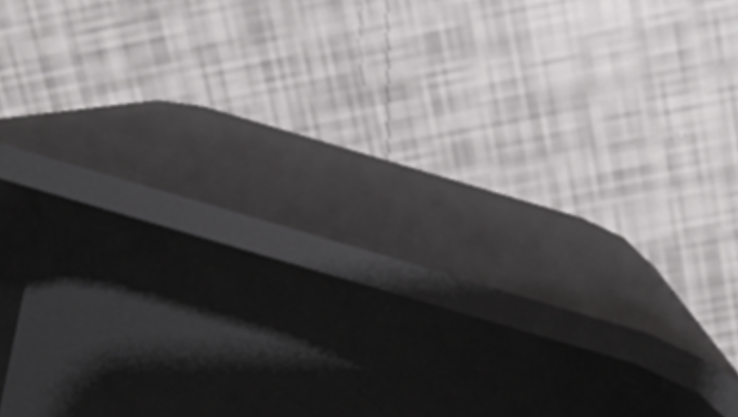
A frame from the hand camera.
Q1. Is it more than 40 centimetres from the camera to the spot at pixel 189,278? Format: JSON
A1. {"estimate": false}

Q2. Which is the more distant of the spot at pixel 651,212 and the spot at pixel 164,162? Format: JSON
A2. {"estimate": "spot at pixel 651,212"}

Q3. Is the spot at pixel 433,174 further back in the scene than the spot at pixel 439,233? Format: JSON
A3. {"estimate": true}

